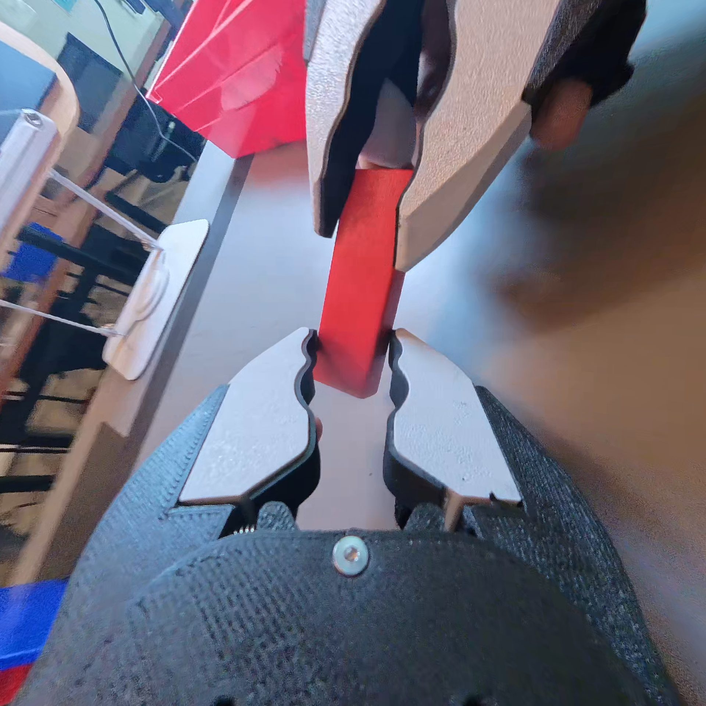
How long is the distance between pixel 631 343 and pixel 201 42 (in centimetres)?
52.4

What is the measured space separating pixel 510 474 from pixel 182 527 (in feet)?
0.229

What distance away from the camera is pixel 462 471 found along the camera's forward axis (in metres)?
0.068

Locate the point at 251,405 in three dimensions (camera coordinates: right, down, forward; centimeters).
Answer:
(-2.9, 1.5, 8.5)

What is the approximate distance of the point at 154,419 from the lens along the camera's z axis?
305 millimetres

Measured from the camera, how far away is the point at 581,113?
0.282 ft

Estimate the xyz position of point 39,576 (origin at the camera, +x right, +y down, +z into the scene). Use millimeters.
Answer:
(-354, 252, 334)

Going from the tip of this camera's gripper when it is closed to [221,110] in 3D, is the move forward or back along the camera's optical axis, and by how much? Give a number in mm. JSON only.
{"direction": "forward", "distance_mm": 163}

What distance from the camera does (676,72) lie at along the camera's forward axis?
13.2 centimetres

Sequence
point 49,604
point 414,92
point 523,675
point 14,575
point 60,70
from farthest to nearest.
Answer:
point 14,575, point 60,70, point 49,604, point 414,92, point 523,675

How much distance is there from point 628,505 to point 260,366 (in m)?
0.135

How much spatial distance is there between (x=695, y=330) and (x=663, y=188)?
0.063 meters

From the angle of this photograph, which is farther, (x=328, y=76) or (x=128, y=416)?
(x=128, y=416)

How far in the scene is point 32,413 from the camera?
1177 mm

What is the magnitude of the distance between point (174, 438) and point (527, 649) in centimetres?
7.9

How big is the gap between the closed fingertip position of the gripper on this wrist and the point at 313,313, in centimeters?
8.5

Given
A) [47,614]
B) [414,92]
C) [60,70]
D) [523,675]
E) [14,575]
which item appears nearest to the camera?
[523,675]

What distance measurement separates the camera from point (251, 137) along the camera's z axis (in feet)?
1.099

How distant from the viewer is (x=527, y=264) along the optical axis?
0.144 m

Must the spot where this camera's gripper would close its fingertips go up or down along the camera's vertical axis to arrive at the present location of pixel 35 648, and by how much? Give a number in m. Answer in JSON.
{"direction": "down", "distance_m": 0.131}

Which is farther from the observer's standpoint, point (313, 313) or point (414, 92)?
point (313, 313)

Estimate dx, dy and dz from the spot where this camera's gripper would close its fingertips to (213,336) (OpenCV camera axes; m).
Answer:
(-0.136, -0.007, 0.147)

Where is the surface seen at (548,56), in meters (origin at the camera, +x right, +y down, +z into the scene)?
(0.047, -0.072, 0.072)

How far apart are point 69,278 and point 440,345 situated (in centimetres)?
185.4

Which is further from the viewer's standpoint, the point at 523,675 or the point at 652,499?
the point at 652,499

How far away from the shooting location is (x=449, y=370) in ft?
0.330

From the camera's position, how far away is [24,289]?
1398mm
